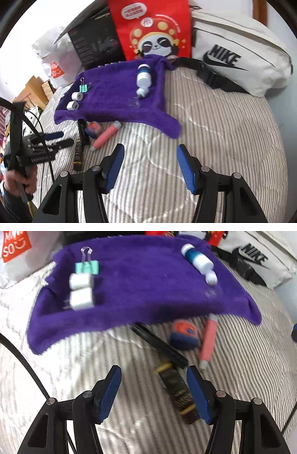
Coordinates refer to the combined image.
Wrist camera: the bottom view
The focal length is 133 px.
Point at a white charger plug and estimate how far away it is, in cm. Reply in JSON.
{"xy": [81, 299], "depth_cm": 14.5}
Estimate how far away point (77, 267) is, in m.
0.185
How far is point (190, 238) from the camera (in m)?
0.262
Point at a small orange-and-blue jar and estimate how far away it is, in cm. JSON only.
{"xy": [185, 335], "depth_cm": 15.3}
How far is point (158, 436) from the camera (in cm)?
11.3
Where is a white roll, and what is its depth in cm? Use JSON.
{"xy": [80, 280], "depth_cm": 16.1}
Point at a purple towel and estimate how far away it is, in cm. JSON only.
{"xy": [145, 287], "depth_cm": 20.2}
